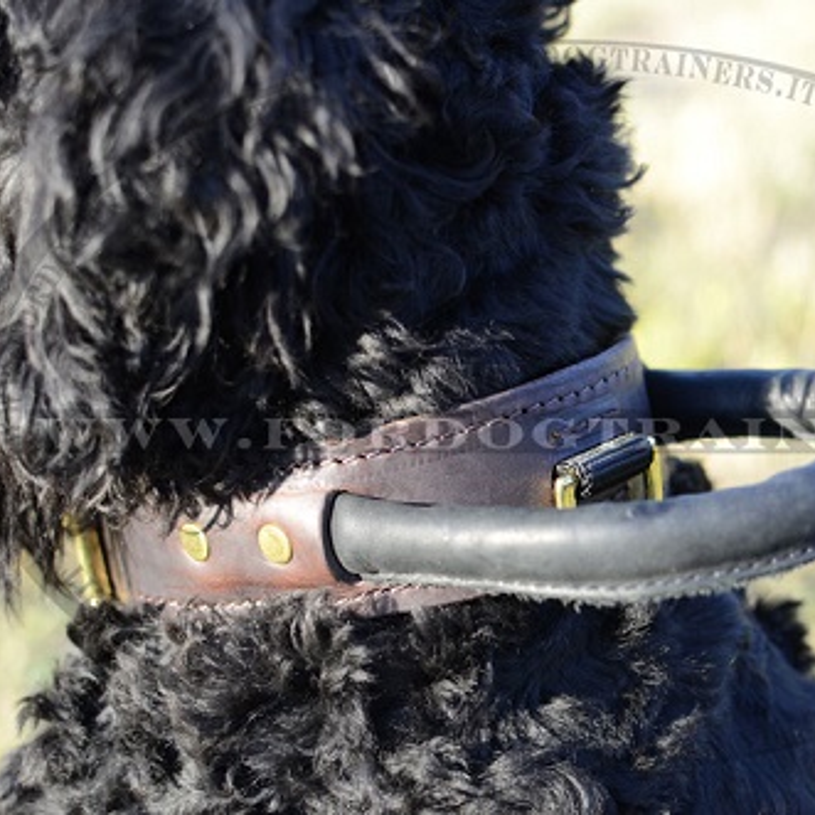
(1) What distance is the brass buckle at pixel (611, 473) from the camera at?
Solution: approx. 49.8 cm
(2) What is the distance between the camera and the brown leather collar at pixel (373, 466)?
Solution: approx. 48.2 cm
(3) Please tell me the depth of the leather dog collar at pixel (535, 466) as seen from the camera.
Solution: approx. 49.0 cm
(4) The black leather handle at pixel (675, 523) closer than 25 cm to the lens?
Solution: no
(5) From the brown leather collar at pixel (373, 466), how far is the leather dog collar at pixel (535, 466)?
Solution: approx. 3.9 cm
(6) I'm checking: the point at (592, 336) further than 100 cm from the camera?
Solution: no
(7) How far into the scene is the point at (3, 331), counting from the camera?
Solution: approx. 47.3 cm
(8) For this image, determine the depth of the point at (82, 365).
Solution: approx. 46.6 cm
